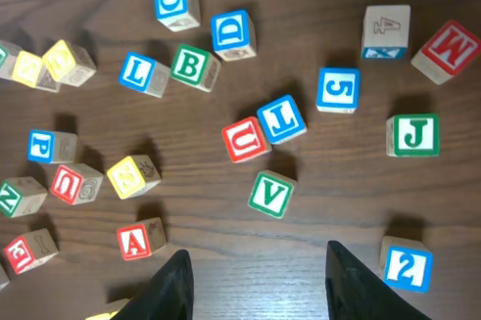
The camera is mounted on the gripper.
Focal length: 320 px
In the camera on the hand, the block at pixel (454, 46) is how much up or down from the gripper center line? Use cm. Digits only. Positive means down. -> -5.0
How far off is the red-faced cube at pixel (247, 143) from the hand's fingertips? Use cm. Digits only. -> 16.9
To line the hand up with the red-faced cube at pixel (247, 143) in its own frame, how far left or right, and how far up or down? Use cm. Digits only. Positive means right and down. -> -0.3, 2.6
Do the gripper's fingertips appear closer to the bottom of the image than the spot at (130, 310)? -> no
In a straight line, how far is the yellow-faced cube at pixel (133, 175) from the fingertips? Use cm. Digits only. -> 21.5
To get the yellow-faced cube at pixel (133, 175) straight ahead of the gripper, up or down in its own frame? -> down
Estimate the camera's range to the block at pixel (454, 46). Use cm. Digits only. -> 21.9
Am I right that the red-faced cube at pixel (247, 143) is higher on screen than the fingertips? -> yes
